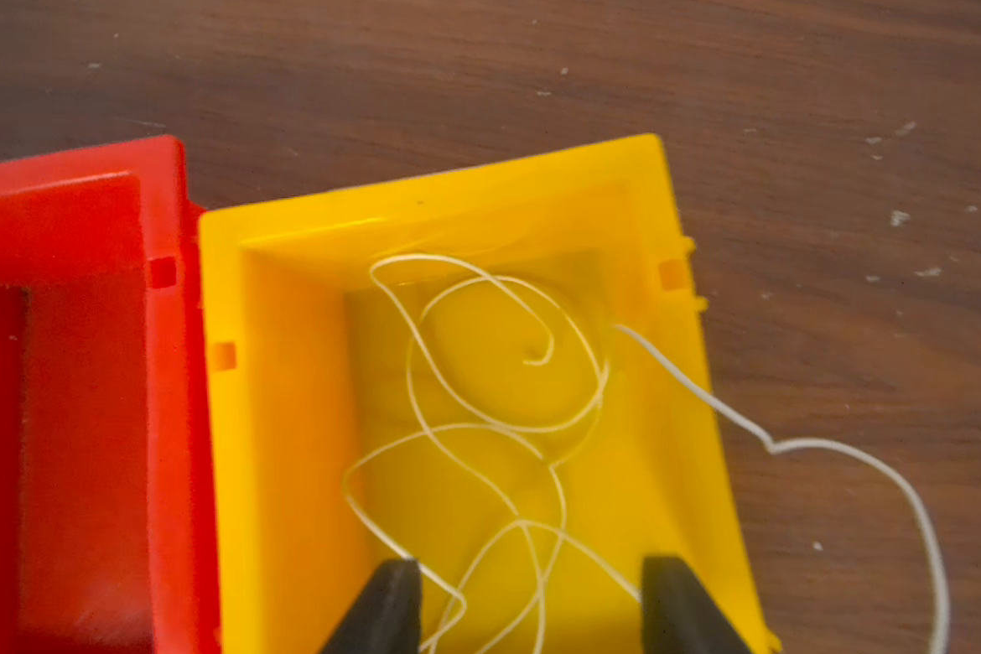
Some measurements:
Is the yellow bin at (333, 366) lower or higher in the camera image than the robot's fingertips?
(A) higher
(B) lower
(A)
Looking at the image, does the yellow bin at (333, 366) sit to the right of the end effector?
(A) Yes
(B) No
(B)
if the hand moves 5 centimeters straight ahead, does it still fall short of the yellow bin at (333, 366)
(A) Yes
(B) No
(A)
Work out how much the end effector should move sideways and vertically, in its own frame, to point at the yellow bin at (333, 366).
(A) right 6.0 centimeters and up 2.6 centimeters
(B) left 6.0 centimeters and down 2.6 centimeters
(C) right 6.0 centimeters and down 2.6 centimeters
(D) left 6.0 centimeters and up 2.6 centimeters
(B)
